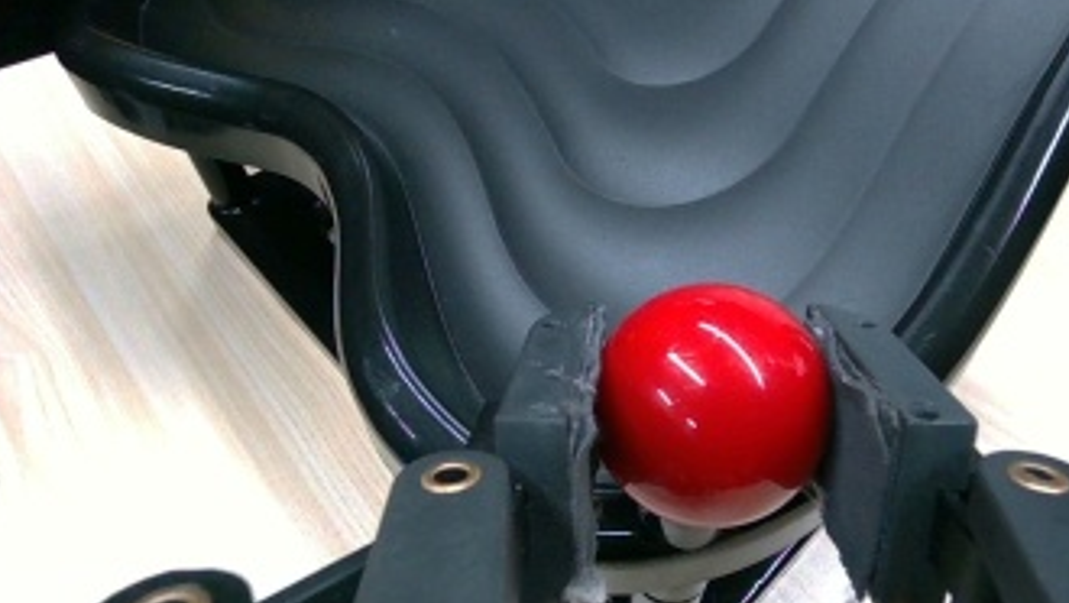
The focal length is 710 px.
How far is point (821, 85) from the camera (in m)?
0.164
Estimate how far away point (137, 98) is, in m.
0.173
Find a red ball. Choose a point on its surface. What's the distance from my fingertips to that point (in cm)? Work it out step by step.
Where the fingertips would meet: at (696, 364), depth ≈ 11.2 cm
Red ball: at (714, 393), depth ≈ 8.6 cm
Ahead = object depth - fingertip depth = 8.6 - 11.2 = -2.6 cm
Right of the fingertips ≈ 0.0 cm
Down from the fingertips ≈ 0.2 cm
Straight-line distance = sqrt(ahead^2 + right^2 + down^2) = sqrt((-2.6)^2 + 0.0^2 + 0.2^2) = 2.6 cm
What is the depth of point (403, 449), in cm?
11.8
